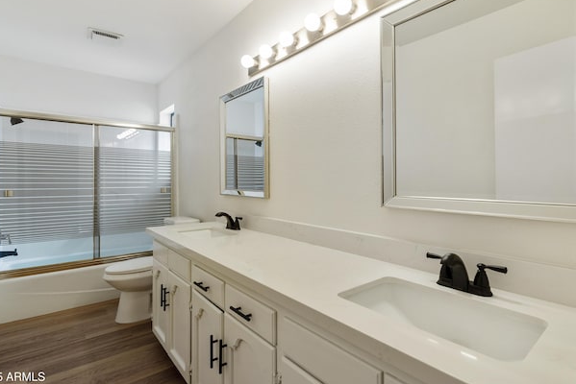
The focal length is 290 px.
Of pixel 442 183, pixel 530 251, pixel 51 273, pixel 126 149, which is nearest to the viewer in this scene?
pixel 530 251

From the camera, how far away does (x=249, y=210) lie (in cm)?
210

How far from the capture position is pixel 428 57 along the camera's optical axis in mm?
1118

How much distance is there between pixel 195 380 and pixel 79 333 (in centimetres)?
140

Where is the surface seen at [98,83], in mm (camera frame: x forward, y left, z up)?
(3396, 2212, 1274)

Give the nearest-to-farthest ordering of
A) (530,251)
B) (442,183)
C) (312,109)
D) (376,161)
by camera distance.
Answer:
(530,251) < (442,183) < (376,161) < (312,109)

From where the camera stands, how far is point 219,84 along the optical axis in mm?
2446

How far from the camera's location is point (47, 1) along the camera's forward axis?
2.03 meters

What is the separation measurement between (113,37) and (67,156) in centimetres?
122

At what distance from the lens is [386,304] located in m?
1.02

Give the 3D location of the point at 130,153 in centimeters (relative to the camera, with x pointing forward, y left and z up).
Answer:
(316, 171, 42)

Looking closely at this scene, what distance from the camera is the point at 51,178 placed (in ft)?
9.06

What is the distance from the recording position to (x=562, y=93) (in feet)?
2.71

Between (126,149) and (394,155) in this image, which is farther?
(126,149)

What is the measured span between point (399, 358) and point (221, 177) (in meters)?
2.02

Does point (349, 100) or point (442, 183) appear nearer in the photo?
point (442, 183)

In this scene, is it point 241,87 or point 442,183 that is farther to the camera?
point 241,87

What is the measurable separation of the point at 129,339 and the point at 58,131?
208 cm

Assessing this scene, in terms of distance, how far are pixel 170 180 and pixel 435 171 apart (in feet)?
9.71

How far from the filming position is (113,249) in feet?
10.1

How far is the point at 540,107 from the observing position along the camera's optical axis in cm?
86

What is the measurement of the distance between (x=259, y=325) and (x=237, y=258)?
33cm

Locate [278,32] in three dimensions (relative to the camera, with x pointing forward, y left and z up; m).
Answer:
(1.83, 0.06, 1.00)
